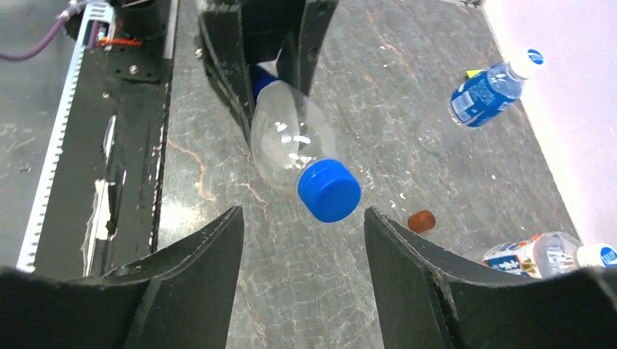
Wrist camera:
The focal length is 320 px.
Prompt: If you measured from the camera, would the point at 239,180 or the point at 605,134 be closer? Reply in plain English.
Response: The point at 239,180 is the nearer one.

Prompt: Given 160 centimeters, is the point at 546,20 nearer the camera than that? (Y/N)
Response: Y

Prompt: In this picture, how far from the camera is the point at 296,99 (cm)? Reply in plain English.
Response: Around 20.4 centimeters.

